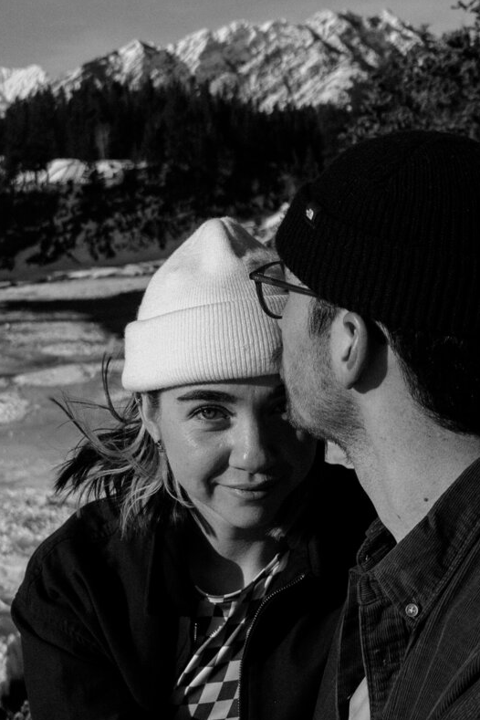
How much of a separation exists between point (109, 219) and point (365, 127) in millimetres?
53296

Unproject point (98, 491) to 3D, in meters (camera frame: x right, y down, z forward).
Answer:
(-0.41, 0.38, 2.89)

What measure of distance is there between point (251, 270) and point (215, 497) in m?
0.61

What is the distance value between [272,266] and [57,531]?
0.86 m

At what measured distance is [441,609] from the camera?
1508mm

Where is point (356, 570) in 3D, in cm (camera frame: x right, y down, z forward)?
(21, 38, 177)

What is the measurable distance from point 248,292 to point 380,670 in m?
1.17

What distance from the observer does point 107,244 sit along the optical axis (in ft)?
178

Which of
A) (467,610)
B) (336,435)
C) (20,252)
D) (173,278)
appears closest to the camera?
(467,610)

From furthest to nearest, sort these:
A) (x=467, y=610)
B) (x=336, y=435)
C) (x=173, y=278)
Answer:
(x=173, y=278) > (x=336, y=435) > (x=467, y=610)

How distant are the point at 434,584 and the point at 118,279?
33.8m

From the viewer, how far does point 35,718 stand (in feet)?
7.74

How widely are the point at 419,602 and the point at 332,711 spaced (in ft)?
1.80

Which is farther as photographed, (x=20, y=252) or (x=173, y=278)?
(x=20, y=252)

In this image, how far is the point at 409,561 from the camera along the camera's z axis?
61.5 inches

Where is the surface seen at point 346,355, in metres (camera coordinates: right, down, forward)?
(0.19, -0.01, 1.69)

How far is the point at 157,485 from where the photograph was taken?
2548 mm

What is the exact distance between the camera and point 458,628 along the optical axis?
142 centimetres

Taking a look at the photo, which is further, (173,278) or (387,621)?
(173,278)

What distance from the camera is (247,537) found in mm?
2507

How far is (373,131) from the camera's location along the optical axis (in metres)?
6.40

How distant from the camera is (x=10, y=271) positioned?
165ft
